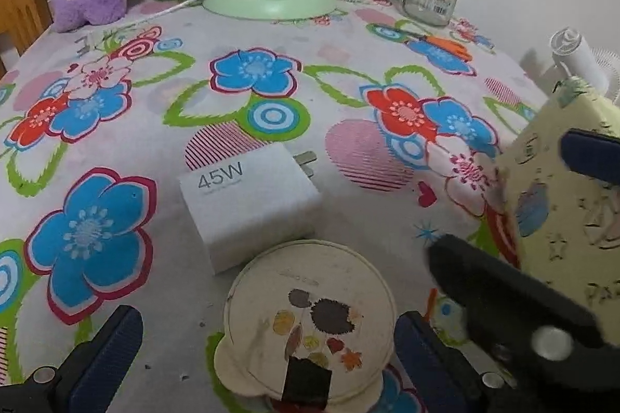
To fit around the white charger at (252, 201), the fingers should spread 5.4 centimetres.
